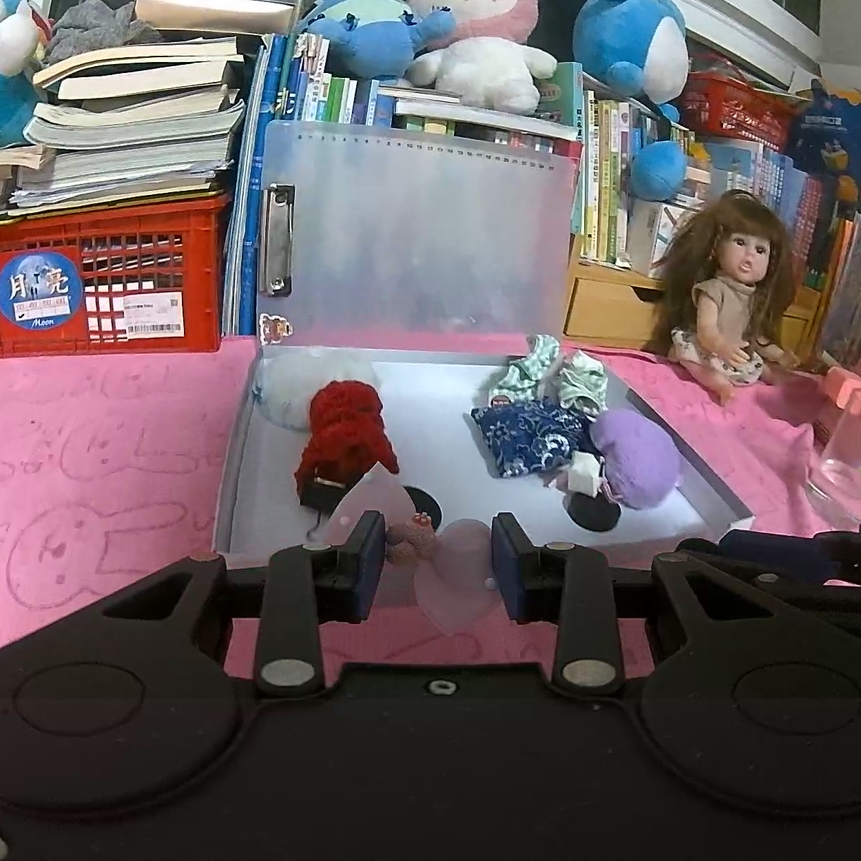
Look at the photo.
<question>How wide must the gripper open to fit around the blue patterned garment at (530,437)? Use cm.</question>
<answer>7.5</answer>
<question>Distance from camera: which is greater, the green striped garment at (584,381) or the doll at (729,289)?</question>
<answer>doll</answer>
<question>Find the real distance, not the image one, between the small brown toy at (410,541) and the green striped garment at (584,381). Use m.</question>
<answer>0.247</answer>
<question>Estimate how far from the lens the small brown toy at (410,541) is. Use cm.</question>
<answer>15.0</answer>
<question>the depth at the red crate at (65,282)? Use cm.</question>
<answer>37.8</answer>
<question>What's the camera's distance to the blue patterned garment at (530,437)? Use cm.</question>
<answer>34.0</answer>
